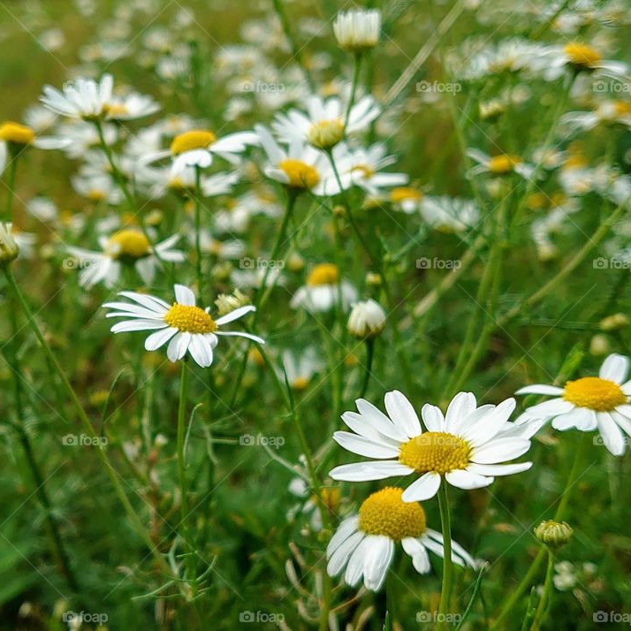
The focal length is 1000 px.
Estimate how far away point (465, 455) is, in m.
0.151
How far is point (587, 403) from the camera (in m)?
0.166
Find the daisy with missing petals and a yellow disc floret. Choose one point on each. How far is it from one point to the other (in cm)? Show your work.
Daisy with missing petals: pixel (436, 446), depth ~ 15.1 cm
Yellow disc floret: pixel (435, 452), depth ~ 15.0 cm
Difference across the image ~ 0.1 cm
Depth difference = 15.1 - 15.0 = 0.1 cm
Distance = sqrt(difference across the image**2 + depth difference**2) = sqrt(0.1**2 + 0.1**2) = 0.1 cm
